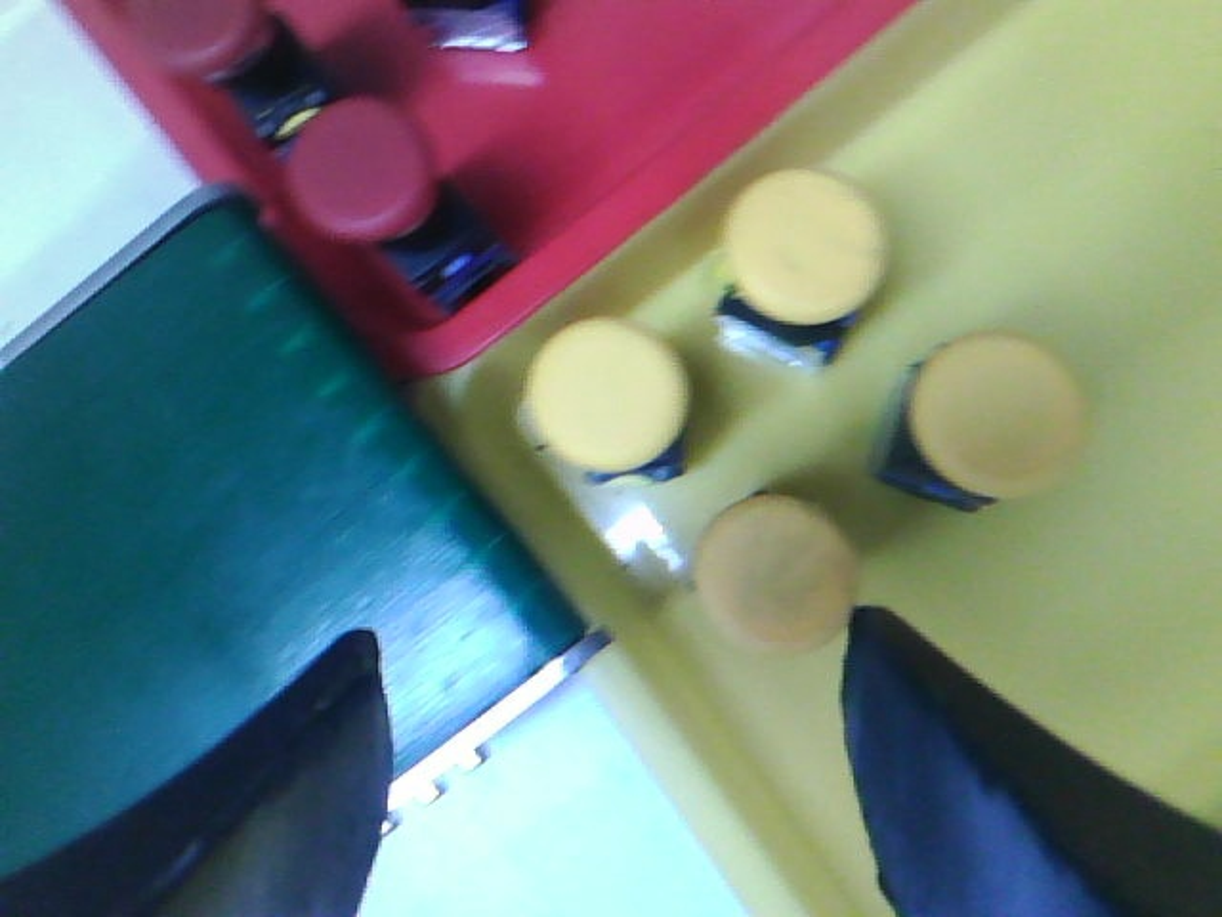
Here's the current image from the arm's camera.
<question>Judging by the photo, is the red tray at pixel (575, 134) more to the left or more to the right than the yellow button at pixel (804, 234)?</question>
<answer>left</answer>
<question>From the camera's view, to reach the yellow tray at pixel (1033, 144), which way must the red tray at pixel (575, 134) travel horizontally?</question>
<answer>right</answer>
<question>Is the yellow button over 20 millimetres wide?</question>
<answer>Yes</answer>
